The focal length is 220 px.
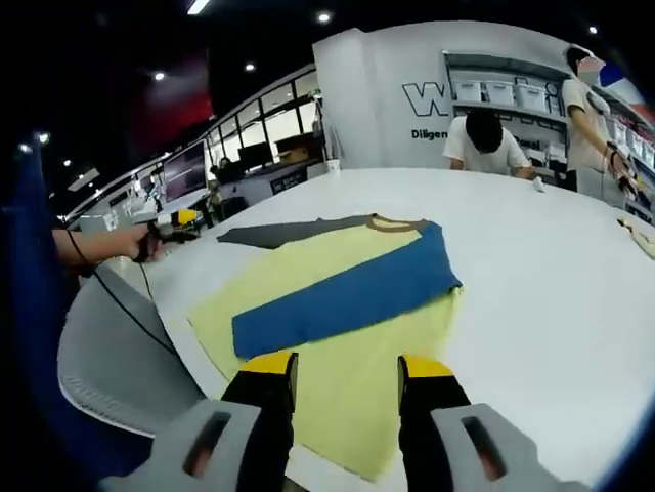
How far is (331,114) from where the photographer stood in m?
2.595

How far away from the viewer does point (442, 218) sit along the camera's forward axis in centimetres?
45.8

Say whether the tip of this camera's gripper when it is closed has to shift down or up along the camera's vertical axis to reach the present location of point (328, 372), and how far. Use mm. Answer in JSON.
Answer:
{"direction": "down", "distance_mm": 64}

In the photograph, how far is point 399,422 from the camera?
135mm

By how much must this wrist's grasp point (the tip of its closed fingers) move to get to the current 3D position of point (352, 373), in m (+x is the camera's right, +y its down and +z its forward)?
(0.003, 0.062, 0.062)

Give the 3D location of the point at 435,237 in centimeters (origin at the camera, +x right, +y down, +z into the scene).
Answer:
(18.3, -3.1, 37.8)

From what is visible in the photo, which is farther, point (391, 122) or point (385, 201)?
point (391, 122)

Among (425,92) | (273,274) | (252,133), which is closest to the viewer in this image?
(273,274)

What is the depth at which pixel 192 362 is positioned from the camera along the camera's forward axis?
21.5 cm

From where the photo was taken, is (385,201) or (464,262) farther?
(385,201)

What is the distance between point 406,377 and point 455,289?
0.221 meters

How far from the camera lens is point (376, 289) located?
29.3cm

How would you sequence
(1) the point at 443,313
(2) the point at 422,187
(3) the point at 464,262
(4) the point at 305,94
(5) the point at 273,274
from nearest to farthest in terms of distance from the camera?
(1) the point at 443,313 < (3) the point at 464,262 < (5) the point at 273,274 < (2) the point at 422,187 < (4) the point at 305,94

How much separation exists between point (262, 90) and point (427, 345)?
524.5 centimetres

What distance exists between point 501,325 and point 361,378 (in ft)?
0.567

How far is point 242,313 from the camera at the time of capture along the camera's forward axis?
292 millimetres

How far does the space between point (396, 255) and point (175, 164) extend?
1.081m

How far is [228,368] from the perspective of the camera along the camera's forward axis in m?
0.208

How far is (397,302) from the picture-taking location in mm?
262

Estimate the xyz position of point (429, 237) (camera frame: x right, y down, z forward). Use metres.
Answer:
(0.173, -0.031, 0.384)

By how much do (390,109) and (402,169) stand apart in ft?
6.617

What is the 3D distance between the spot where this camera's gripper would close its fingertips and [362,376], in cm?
8.6

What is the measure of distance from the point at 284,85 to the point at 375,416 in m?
5.049

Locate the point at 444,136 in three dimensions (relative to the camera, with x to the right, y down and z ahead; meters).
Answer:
(1.386, -1.525, 2.270)

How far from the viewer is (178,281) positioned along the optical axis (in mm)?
422

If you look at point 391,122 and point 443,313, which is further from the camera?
point 391,122

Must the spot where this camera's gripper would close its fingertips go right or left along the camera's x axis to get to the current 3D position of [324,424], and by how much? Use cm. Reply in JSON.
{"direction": "left", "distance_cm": 2.3}
